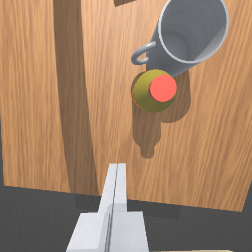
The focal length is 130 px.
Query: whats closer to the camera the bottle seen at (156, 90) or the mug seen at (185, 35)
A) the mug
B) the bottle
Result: B) the bottle
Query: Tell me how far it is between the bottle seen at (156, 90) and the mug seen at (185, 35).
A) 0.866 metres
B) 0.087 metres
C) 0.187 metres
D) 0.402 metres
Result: C) 0.187 metres
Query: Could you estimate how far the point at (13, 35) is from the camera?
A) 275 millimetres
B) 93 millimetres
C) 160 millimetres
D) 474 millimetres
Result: A) 275 millimetres
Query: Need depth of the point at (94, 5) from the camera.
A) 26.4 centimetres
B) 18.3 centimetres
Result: A) 26.4 centimetres
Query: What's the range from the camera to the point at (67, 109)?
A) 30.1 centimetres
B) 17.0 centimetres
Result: A) 30.1 centimetres
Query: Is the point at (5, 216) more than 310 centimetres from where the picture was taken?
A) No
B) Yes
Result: A) No
